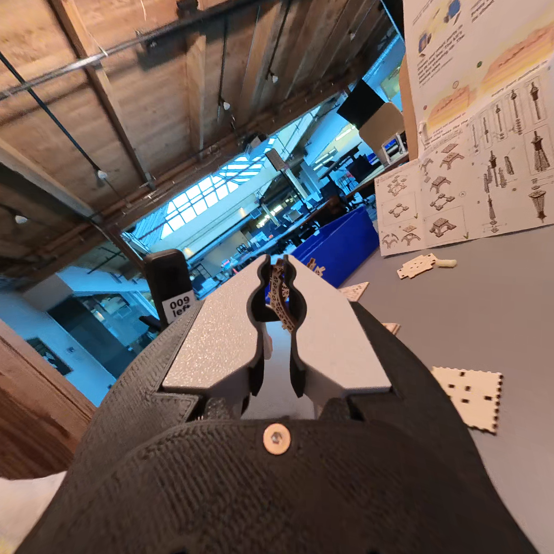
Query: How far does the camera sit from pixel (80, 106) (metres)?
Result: Approximately 2.761m
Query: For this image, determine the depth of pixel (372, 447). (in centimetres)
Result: Approximately 4.8cm
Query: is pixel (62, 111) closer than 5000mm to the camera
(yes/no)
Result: Yes
